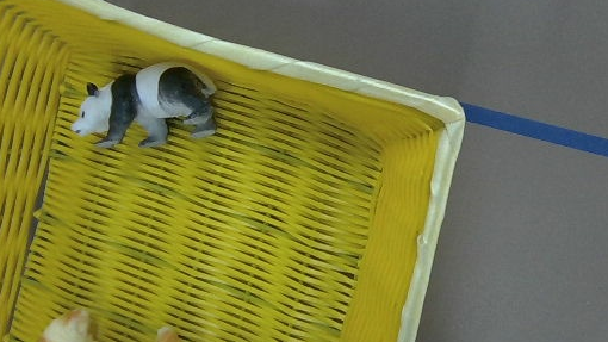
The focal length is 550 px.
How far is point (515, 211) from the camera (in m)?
0.329
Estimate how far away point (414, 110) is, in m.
0.264
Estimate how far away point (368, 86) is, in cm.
26.4
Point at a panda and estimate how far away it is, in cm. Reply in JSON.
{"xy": [165, 91], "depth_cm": 31.7}
